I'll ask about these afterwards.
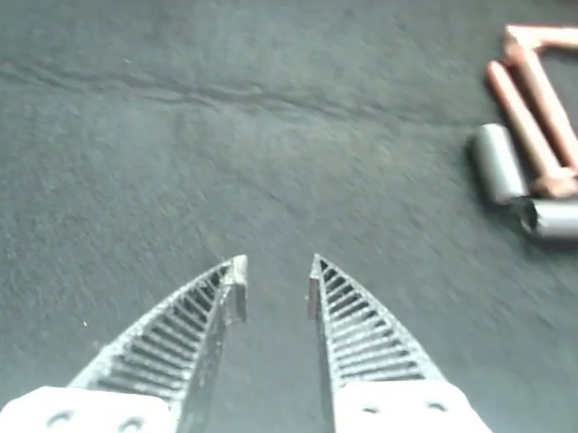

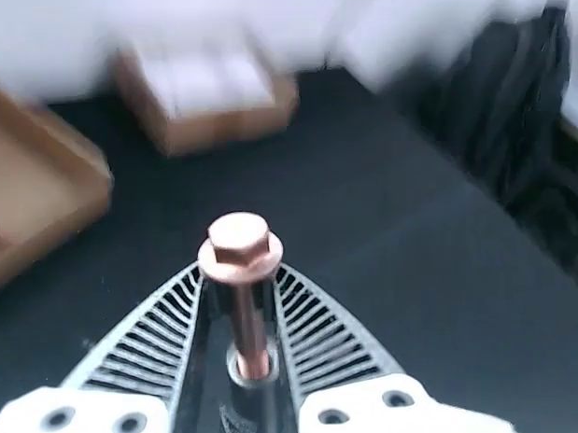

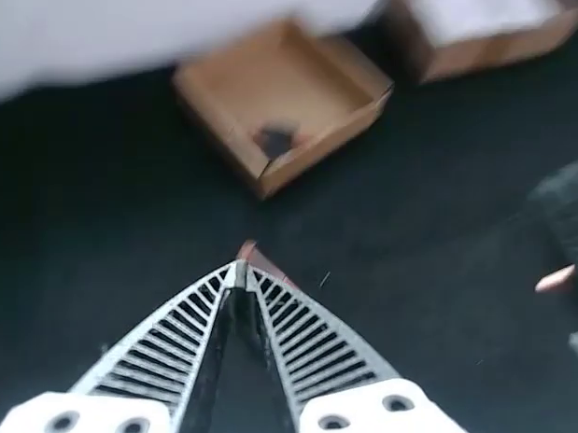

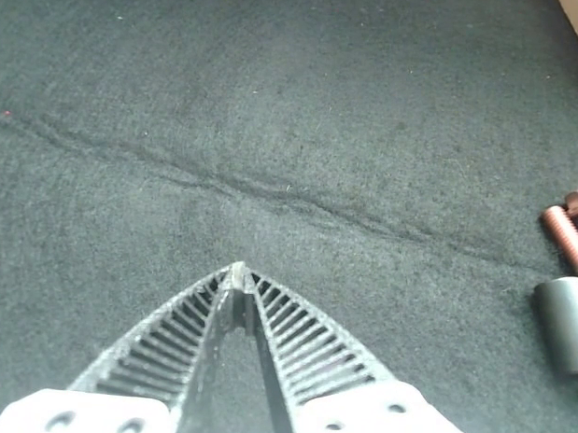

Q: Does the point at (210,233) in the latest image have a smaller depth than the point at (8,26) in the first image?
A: yes
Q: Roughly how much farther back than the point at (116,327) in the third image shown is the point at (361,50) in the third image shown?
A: 0.182 meters
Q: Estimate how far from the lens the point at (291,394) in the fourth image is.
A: 0.082 meters
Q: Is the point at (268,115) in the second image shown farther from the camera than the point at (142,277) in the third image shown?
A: yes
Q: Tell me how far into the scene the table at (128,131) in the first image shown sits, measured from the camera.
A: 0.214 meters
